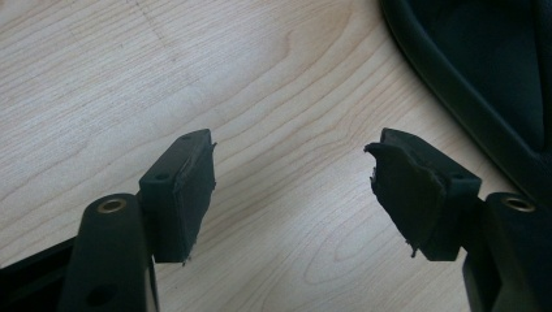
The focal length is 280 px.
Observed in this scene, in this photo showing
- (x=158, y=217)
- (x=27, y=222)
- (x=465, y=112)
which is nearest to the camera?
(x=158, y=217)

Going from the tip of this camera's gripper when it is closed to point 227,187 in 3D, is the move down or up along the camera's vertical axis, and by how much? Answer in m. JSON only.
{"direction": "down", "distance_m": 0.023}

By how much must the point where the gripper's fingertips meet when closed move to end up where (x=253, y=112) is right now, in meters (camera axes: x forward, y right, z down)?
(0.061, -0.018, -0.021)

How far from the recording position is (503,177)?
7.38 inches

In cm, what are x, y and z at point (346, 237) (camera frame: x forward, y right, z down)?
(16.5, 4.1, 4.8)

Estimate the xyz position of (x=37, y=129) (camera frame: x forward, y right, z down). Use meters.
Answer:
(0.150, -0.128, -0.014)

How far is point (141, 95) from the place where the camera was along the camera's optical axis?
161mm

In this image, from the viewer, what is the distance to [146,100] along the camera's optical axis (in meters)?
0.161

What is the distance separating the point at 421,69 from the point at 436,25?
0.030 meters

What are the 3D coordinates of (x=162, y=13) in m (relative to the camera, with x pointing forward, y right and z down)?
(0.170, -0.069, -0.087)

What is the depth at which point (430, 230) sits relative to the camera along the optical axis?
0.258 ft

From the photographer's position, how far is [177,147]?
94mm

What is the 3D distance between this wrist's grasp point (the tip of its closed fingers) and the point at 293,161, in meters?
0.061

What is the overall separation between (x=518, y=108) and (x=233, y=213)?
0.582 ft

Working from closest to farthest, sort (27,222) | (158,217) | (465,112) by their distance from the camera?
(158,217)
(27,222)
(465,112)

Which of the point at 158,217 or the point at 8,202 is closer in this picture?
the point at 158,217

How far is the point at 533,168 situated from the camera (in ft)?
0.525

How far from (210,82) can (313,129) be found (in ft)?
0.222

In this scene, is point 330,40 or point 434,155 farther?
point 330,40

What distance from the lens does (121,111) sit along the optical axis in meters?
0.158

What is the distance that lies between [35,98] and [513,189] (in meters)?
0.296

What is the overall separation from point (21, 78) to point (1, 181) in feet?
0.184

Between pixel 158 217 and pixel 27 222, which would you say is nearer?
pixel 158 217

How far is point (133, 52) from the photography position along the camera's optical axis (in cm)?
16.4

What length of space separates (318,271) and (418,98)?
129 mm

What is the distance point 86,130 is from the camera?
6.05 inches

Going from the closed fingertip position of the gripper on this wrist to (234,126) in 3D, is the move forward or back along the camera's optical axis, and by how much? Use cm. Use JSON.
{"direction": "forward", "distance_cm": 5.8}
